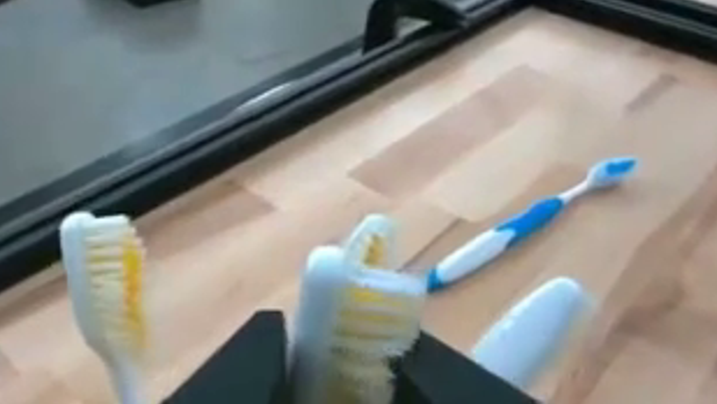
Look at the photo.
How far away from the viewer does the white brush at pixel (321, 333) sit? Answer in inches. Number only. 3.9
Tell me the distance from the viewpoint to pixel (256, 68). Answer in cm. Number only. 238.2
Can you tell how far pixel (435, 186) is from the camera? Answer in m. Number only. 0.463
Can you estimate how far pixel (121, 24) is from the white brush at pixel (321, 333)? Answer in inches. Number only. 106.3
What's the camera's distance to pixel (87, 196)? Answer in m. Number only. 0.393
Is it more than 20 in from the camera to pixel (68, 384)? nope
